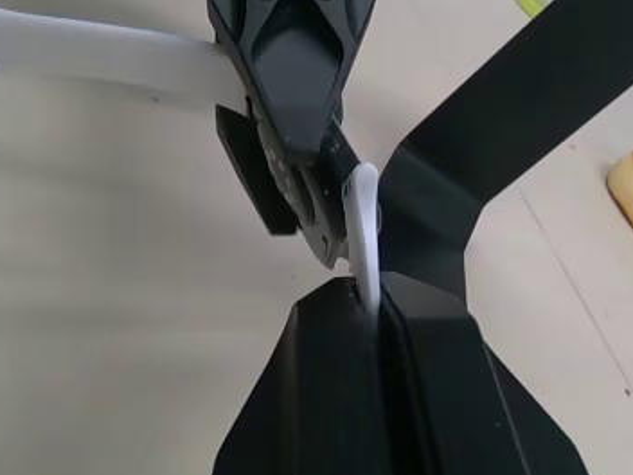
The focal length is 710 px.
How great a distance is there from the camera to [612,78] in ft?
0.938

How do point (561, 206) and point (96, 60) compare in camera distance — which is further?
point (561, 206)

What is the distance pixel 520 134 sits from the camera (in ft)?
1.025

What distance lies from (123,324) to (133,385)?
18 millimetres

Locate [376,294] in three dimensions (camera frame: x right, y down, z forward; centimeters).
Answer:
(0.7, 0.7, 8.6)

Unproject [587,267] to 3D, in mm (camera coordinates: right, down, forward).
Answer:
(160, 18, 421)

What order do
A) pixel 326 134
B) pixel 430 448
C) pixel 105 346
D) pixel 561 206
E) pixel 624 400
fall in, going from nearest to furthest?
1. pixel 430 448
2. pixel 326 134
3. pixel 105 346
4. pixel 624 400
5. pixel 561 206

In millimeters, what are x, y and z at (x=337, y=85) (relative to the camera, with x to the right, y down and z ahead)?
(3, -25, 114)

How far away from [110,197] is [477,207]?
18.7cm

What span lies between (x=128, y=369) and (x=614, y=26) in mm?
217

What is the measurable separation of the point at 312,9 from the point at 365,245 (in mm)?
46

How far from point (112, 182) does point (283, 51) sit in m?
0.128

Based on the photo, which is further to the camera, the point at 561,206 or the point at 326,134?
the point at 561,206

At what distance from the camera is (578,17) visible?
271mm

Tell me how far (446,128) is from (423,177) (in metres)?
0.026

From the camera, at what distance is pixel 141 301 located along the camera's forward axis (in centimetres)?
20.8

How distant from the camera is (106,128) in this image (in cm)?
23.8

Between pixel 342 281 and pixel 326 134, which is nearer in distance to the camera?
pixel 342 281

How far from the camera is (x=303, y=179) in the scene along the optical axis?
11.1cm

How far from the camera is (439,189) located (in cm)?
33.5

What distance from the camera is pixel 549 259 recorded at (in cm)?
39.7

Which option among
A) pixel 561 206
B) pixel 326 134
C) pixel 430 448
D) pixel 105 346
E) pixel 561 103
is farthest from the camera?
pixel 561 206

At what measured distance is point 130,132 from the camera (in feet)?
0.801
